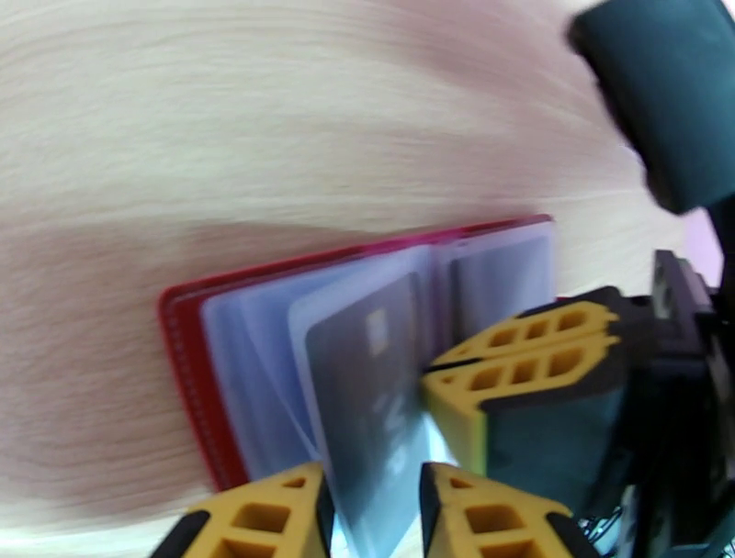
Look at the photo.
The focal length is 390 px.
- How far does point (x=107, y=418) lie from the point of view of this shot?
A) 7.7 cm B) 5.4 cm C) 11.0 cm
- A
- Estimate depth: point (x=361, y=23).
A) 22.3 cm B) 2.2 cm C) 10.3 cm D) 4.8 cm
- C
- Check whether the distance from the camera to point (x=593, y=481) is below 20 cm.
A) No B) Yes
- B
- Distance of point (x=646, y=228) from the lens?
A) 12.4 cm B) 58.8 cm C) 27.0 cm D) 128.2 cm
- C
